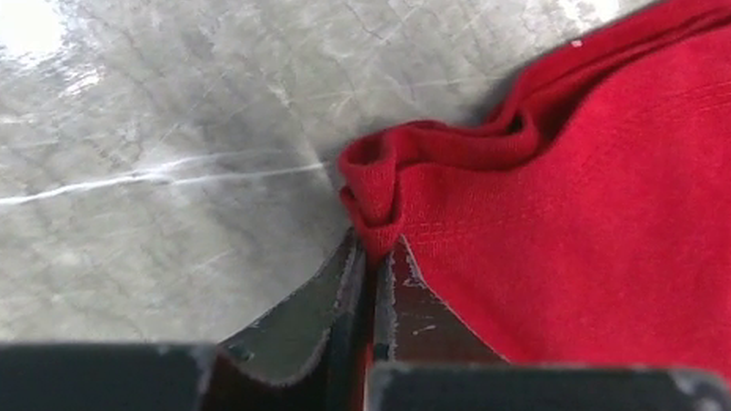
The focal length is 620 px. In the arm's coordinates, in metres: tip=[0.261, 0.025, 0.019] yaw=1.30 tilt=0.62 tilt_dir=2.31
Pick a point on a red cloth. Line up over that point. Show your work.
Red cloth: pixel (682, 189)
Where the gripper would land: (363, 223)
Gap right in the picture ≈ 0.099 m
Gap up in the picture ≈ -0.003 m
Picture right, in the arm's axes = (cos(yaw), sin(yaw)) = (cos(1.30), sin(1.30)) = (0.267, 0.964)
Picture up, in the arm's axes = (-sin(yaw), cos(yaw)) = (-0.964, 0.267)
Move = gap right × picture right + gap up × picture up = 0.099 × (0.267, 0.964) + (-0.003) × (-0.964, 0.267) = (0.029, 0.095) m
Goal = tip + move = (0.261, 0.025) + (0.029, 0.095) = (0.290, 0.120) m
Distance to move = √(0.029² + 0.095²) = 0.099 m
Already lined up (within 0.02 m)? 0.099 ≥ 0.02, so no
